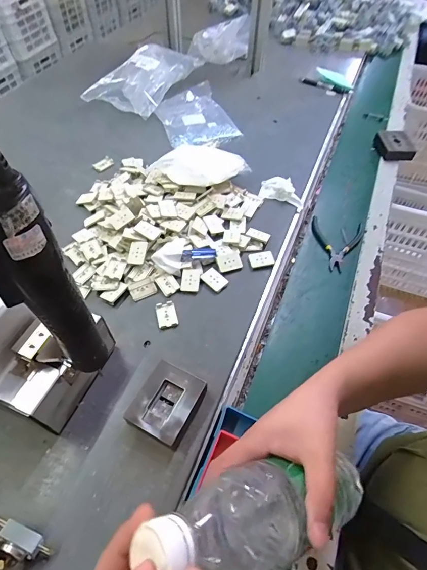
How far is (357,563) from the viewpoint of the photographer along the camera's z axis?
1.269ft

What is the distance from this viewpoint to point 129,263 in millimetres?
522

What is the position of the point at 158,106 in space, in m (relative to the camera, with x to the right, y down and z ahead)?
(-0.127, -0.413, 0.794)

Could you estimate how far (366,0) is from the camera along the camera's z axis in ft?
4.488

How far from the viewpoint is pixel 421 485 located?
1.210 ft

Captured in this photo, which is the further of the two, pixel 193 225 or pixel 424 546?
pixel 193 225

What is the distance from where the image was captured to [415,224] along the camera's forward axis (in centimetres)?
89.6

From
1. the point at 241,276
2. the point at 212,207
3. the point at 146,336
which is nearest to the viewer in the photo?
the point at 146,336

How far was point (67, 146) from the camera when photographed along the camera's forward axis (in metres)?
0.716

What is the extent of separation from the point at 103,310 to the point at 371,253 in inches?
18.21

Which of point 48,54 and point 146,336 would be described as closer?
point 146,336

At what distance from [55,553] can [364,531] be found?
1.080ft

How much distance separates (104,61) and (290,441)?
123.1 centimetres

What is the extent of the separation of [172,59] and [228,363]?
80.6 centimetres

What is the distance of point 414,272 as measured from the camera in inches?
40.16

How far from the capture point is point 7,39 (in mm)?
1700

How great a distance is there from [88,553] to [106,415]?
0.425 ft

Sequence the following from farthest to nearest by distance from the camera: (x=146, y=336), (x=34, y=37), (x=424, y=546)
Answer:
(x=34, y=37), (x=146, y=336), (x=424, y=546)

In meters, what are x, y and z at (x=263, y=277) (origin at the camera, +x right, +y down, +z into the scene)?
(0.078, -0.012, 0.538)

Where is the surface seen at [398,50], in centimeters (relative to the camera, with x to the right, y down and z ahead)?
(73.7, -93.2, 137.5)

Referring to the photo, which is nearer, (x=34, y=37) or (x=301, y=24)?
(x=301, y=24)

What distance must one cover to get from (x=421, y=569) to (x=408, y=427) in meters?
0.245

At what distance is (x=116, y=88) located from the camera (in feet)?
2.524
